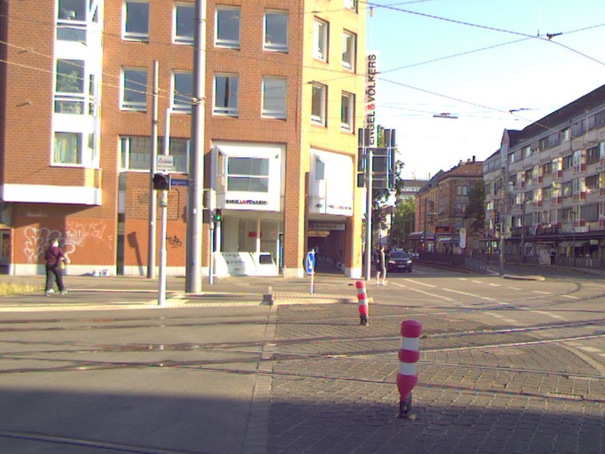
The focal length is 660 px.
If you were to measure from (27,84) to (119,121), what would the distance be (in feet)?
13.7

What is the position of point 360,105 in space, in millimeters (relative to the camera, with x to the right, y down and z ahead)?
(3332, -6591, 37394)

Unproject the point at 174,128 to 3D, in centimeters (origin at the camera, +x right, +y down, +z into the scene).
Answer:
(-616, -462, 3312)

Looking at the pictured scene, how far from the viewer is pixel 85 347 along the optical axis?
8.95 m

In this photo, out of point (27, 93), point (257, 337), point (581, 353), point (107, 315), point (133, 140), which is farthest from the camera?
point (133, 140)

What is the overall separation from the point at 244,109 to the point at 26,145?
33.0ft

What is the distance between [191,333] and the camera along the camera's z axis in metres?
10.3

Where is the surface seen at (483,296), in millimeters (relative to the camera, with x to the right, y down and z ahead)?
(5197, 1916, 18496)

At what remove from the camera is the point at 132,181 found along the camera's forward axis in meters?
32.9

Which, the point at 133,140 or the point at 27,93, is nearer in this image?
the point at 27,93

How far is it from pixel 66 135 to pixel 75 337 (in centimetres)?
2435

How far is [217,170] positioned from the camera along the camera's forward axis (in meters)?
33.1

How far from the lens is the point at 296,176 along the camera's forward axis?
33559 mm

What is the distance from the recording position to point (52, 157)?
31.8 meters

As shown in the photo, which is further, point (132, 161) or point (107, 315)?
point (132, 161)

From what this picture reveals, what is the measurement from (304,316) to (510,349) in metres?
4.59

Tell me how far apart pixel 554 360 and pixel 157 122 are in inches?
1089

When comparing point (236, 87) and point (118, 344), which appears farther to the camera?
point (236, 87)

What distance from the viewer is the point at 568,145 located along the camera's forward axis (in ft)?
243

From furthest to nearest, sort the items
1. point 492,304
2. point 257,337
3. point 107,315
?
point 492,304 → point 107,315 → point 257,337

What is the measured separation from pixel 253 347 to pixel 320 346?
95 cm

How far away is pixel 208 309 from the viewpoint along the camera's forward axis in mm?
13642

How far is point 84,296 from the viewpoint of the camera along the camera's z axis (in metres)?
16.2
